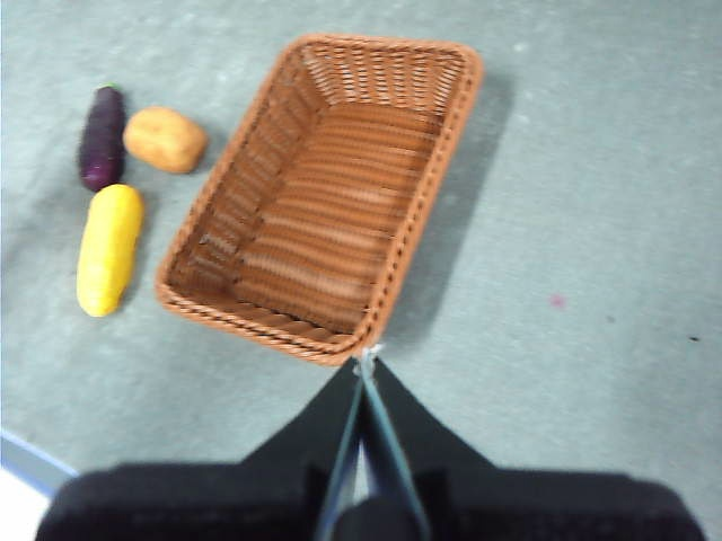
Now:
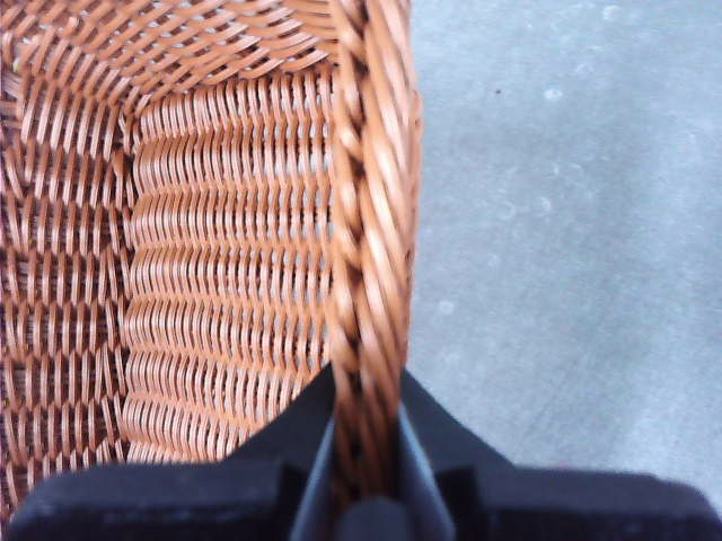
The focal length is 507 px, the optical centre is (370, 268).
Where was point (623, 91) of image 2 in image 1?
[575, 38]
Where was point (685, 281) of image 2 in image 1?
[639, 156]
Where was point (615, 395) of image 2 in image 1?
[591, 243]
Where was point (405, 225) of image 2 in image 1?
moved
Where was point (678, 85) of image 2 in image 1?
[617, 27]
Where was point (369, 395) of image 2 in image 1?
moved
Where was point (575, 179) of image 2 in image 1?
[544, 100]
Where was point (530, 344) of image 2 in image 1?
[519, 217]
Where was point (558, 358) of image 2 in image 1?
[543, 224]
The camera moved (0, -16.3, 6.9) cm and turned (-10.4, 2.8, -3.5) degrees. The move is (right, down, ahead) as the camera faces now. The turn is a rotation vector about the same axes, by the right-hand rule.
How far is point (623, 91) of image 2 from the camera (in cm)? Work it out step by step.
Match in image 1: (575, 38)
Lens distortion: small
Without the rotation = (575, 38) rotated by (10.4, -2.8, 3.5) degrees = (584, -64)
Disparity in y = -64 - 91 = -155 px
Pixels from centre = -64 - 268 = -332 px
Depth = (focal length × move down - pixels from centre × move ahead) / disparity = (507 × (-16.3) - (-332) × 6.9) / (-155) = (-8264.1 - (-2290.8)) / (-155) = -5973.3 / (-155) = 38.5 cm
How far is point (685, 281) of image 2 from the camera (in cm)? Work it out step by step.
Match in image 1: (639, 156)
Lens distortion: small
Without the rotation = (639, 156) rotated by (10.4, -2.8, 3.5) degrees = (631, 76)
Disparity in y = 76 - 281 = -205 px
Pixels from centre = 76 - 268 = -192 px
Depth = (focal length × move down - pixels from centre × move ahead) / disparity = (507 × (-16.3) - (-192) × 6.9) / (-205) = (-8264.1 - (-1324.8)) / (-205) = -6939.3 / (-205) = 33.9 cm
